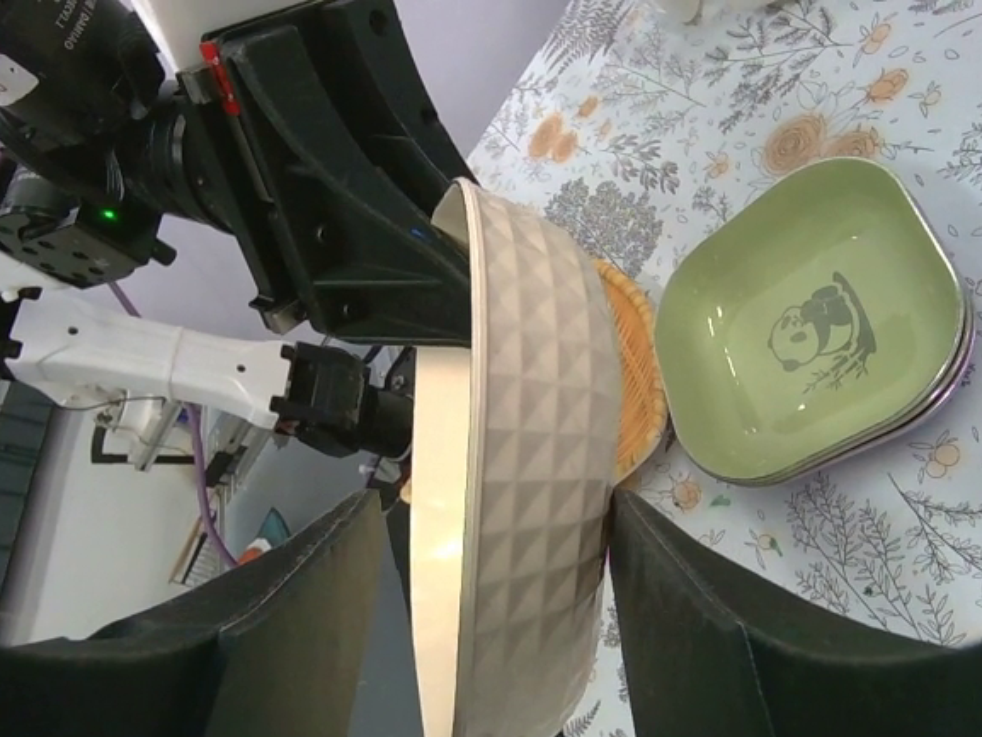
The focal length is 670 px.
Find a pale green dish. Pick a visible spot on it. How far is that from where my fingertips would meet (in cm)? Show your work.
Where the fingertips would meet: pixel (493, 502), depth ~ 14.9 cm
Pale green dish: pixel (810, 327), depth ~ 34.2 cm
Forward = object depth - fingertip depth = 34.2 - 14.9 = 19.3 cm
Right of the fingertips ~ 16.2 cm
Down from the fingertips ~ -6.5 cm
Straight-line distance = sqrt(forward**2 + right**2 + down**2) = sqrt(19.3**2 + 16.2**2 + (-6.5)**2) = 26.0 cm
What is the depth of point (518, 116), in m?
0.681
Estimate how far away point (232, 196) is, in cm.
21.7
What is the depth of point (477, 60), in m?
0.732
